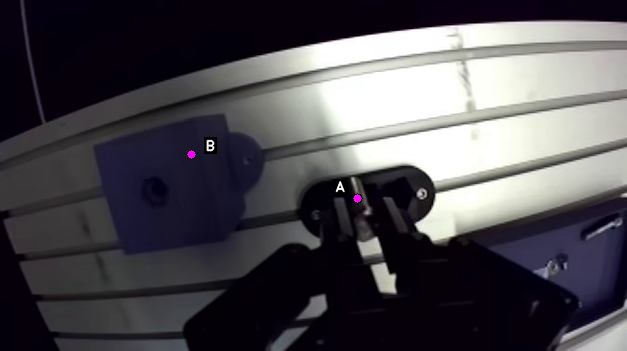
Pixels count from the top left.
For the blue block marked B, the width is 7.4 centimetres.
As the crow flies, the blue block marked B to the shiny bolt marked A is 9.6 centimetres.
